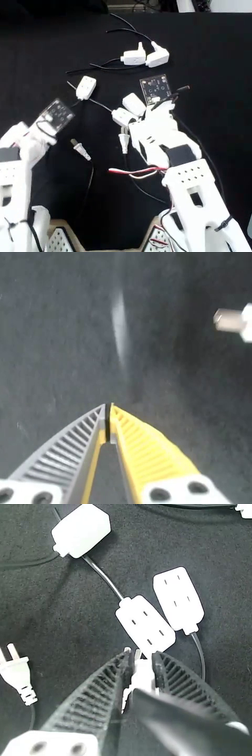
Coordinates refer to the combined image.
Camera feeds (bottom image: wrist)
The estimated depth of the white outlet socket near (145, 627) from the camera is 19 cm.
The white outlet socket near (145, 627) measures 3 cm across.
